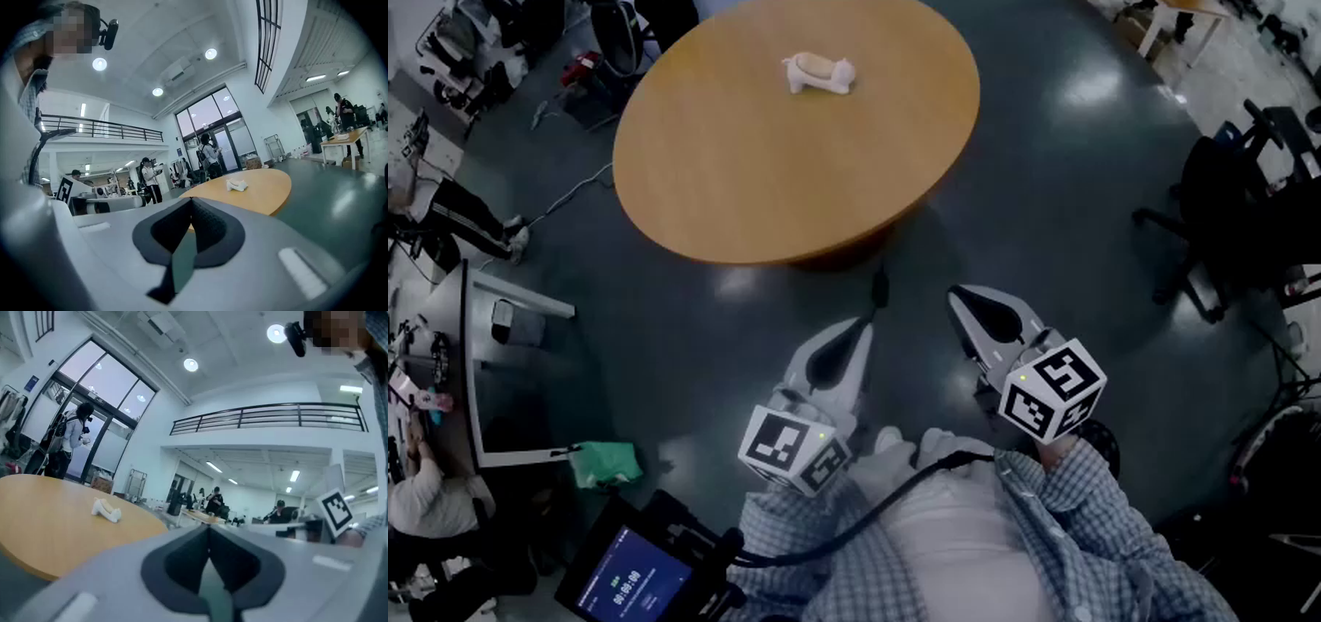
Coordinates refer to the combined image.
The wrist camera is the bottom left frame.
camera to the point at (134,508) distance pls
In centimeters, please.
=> 110.0
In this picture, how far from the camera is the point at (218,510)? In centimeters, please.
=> 361.4
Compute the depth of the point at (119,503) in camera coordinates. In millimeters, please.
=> 1057
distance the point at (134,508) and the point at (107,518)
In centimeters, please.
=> 57.2
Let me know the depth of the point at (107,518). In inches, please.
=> 21.9
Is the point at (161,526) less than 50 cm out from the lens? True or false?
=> False
